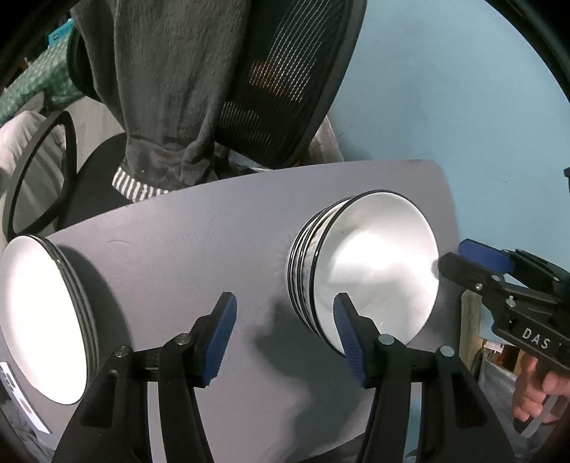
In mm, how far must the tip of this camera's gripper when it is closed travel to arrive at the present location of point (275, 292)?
69

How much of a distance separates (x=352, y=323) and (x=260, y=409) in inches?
7.28

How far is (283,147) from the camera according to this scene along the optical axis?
0.814 ft

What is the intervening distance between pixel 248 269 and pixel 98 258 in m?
0.15

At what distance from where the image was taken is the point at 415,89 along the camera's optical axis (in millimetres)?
257

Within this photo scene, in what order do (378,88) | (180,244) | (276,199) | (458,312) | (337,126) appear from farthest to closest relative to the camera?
(337,126) > (378,88) > (458,312) > (276,199) > (180,244)

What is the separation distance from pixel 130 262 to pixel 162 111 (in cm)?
23.0

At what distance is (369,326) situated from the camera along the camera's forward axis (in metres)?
0.08

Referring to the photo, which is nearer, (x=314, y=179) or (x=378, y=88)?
(x=314, y=179)

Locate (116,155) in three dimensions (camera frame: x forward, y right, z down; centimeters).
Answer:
(33.1, -34.5, -17.6)

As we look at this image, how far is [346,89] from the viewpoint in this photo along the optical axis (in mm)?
429

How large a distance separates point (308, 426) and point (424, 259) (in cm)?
23.5

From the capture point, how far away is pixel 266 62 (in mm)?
173

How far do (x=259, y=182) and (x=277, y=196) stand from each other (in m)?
0.02

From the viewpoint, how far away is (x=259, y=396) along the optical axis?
18.6 cm

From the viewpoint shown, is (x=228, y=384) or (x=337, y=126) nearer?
(x=228, y=384)

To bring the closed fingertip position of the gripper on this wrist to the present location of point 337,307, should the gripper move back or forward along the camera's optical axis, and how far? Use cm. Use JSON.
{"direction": "back", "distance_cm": 2.2}

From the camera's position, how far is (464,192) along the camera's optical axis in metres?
0.25

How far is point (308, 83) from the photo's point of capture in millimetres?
161

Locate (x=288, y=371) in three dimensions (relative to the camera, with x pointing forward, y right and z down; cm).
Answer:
(19.6, 0.5, 13.4)

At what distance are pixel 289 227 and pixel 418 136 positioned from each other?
30.6cm

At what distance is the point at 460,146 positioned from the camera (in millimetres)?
228

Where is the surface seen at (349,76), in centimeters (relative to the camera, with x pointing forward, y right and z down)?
(39.4, 15.7, -38.9)

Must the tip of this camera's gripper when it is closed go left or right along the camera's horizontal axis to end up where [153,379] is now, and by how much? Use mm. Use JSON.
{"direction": "left", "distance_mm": 50}

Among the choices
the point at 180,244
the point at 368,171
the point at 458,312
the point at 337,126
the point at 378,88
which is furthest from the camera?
the point at 337,126

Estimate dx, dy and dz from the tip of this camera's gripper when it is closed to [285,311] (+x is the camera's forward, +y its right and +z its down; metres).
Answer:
(0.069, 0.002, 0.032)
